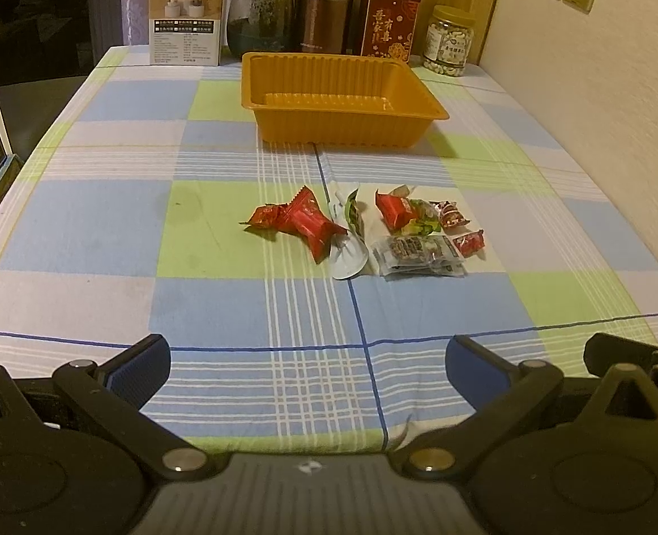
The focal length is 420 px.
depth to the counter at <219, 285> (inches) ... 14.5
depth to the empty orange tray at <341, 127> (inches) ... 20.9
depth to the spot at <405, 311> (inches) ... 14.8
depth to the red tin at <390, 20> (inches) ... 28.5
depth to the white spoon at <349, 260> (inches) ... 16.1
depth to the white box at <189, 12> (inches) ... 24.2
